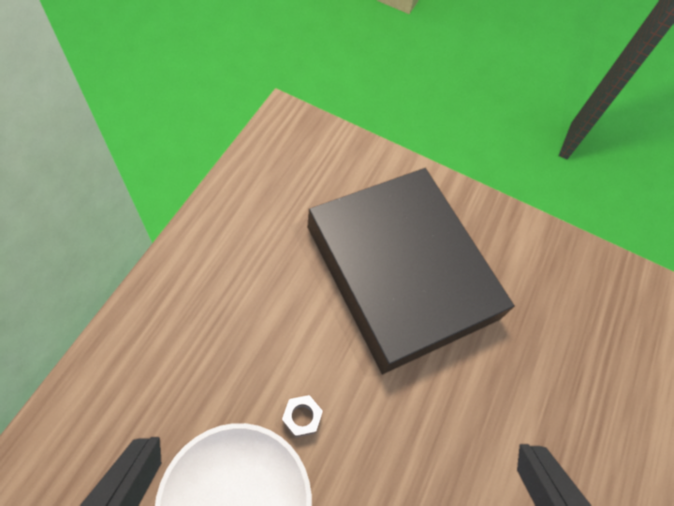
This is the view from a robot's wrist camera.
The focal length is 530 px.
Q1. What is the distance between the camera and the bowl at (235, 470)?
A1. 0.378 m

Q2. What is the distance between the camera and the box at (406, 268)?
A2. 0.431 m

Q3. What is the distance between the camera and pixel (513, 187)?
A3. 1.579 m

